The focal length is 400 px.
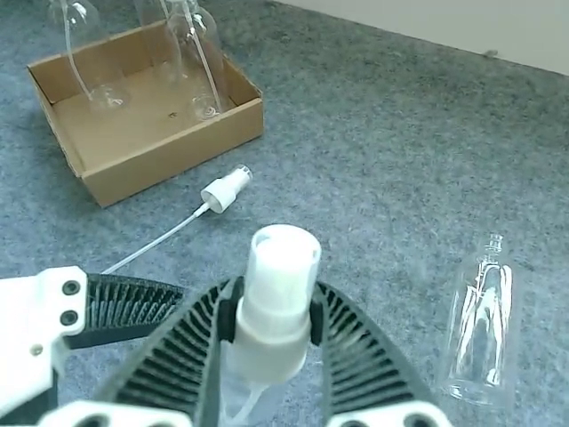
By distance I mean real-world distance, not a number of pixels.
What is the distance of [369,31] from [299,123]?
159mm

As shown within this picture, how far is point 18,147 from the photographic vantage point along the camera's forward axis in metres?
0.349

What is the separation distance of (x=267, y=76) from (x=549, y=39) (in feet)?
0.922

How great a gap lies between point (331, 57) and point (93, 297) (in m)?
0.356

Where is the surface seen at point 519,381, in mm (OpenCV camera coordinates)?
(143, 106, 255)

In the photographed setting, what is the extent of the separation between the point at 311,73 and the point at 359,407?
0.376 m

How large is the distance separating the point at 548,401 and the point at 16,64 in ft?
1.777

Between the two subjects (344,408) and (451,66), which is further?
(451,66)

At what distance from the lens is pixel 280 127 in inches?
14.51

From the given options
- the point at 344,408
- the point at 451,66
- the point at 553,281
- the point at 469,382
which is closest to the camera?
the point at 344,408

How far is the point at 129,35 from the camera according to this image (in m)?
0.373

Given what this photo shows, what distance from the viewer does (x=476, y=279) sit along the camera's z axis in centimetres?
29.2

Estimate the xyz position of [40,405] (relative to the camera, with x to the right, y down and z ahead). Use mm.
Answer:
(-77, 58, 122)

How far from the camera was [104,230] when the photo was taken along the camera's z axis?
30.7 centimetres

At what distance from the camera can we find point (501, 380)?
255mm

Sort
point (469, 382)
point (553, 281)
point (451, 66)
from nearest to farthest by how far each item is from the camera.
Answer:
point (469, 382)
point (553, 281)
point (451, 66)

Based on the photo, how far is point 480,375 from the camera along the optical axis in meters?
0.256

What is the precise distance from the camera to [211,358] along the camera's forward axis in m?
0.092

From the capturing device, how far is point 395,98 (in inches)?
15.41

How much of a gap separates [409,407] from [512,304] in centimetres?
24.4

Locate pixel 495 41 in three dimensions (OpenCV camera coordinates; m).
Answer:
(0.209, -0.179, 0.417)

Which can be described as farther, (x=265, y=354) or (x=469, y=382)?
(x=469, y=382)

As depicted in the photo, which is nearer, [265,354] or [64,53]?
[265,354]
